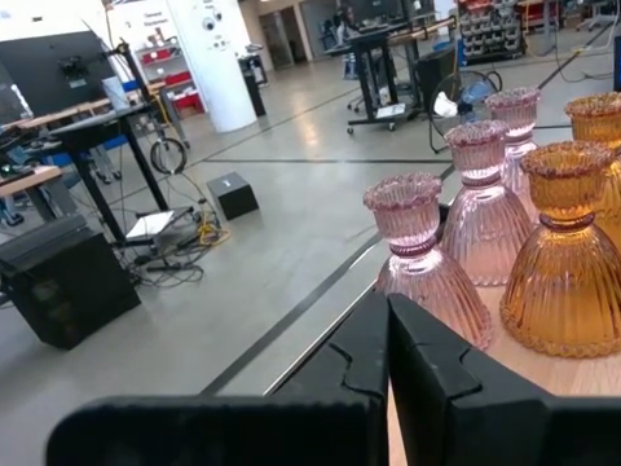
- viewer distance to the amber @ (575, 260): 0.190 m.
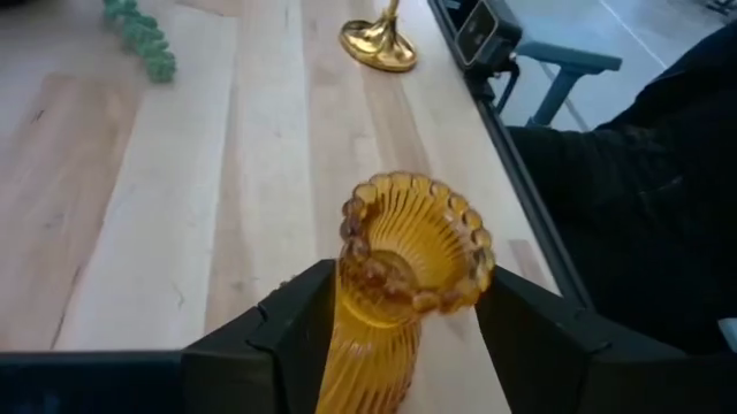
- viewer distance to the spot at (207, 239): 0.183 m.
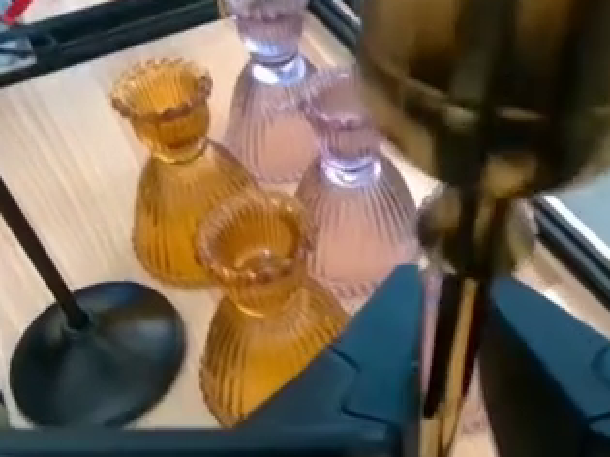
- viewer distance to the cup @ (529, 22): 0.058 m.
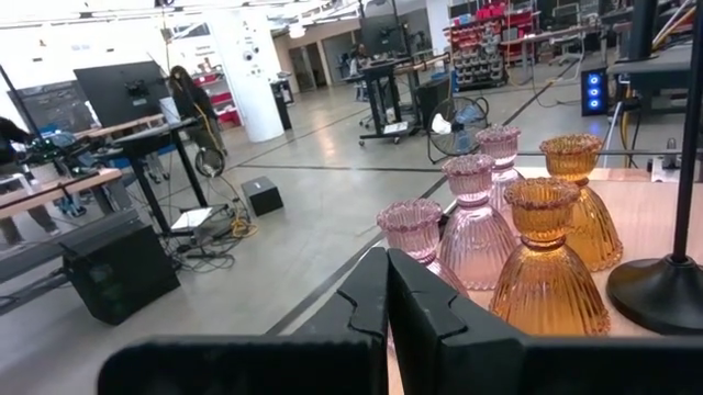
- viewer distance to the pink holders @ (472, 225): 0.270 m.
